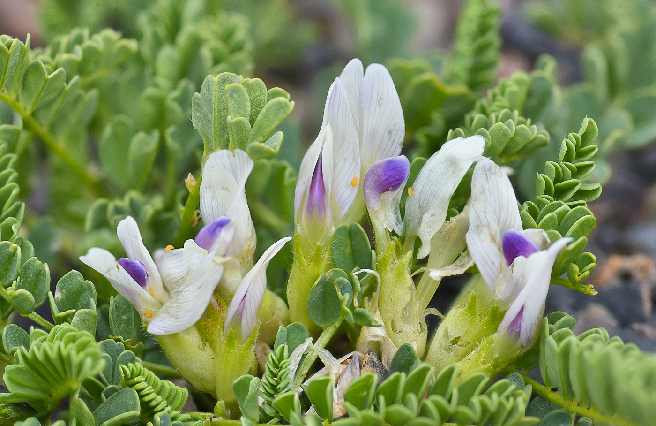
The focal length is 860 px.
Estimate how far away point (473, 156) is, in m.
0.097
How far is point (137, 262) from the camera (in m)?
0.095
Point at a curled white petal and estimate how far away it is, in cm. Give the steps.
Pixel: (490, 218)
Opposite edges: (491, 161), (493, 292)
Size in pixels = √((493 − 491)² + (292 − 161)²) = 131 px
True size ≈ 1.5 cm
Distance = focal length × true size / size in pixels = 860 × 1.5 / 131 = 9.8 cm
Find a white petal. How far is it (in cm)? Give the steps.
Pixel: (342, 148)
Opposite edges: (337, 79), (345, 213)
Size in pixels = √((345 − 337)² + (213 − 79)²) = 134 px
True size ≈ 1.5 cm
Distance = focal length × true size / size in pixels = 860 × 1.5 / 134 = 9.6 cm
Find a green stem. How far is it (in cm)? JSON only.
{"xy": [314, 353], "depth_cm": 9.9}
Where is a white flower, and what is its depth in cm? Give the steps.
Pixel: (509, 251)
Opposite edges: (481, 159), (533, 342)
Size in pixels = √((533 − 481)² + (342 − 159)²) = 190 px
True size ≈ 2.1 cm
Distance = focal length × true size / size in pixels = 860 × 2.1 / 190 = 9.5 cm
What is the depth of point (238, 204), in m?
0.095
